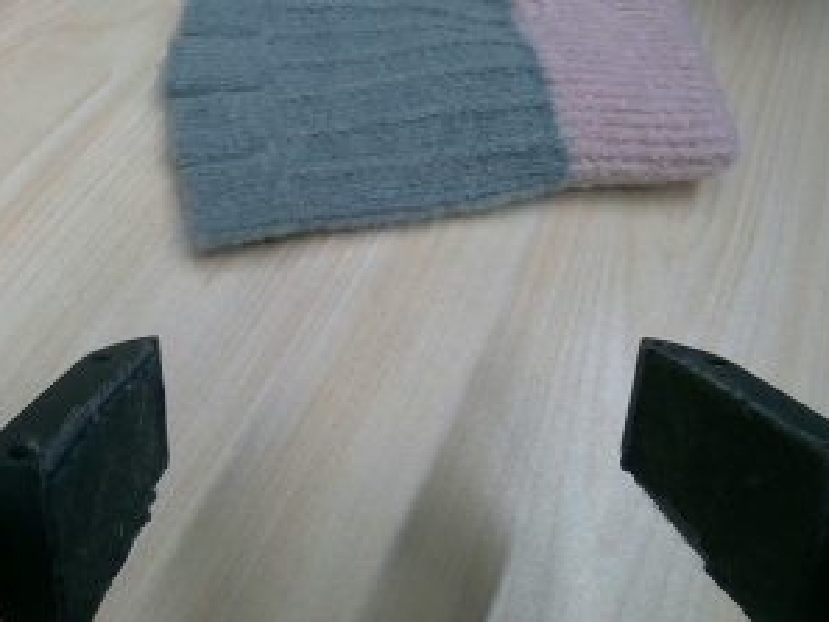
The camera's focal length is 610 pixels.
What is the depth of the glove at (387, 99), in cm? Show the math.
True size ≈ 15.4 cm
Endpoints: (168, 131), (707, 54)
Size in pixels = √((707 − 168)² + (131 − 54)²) = 544 px
Depth = focal length × true size / size in pixels = 610 × 15.4 / 544 = 17.3 cm
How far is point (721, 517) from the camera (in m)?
0.075
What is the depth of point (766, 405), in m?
0.070
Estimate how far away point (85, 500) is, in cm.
6.8
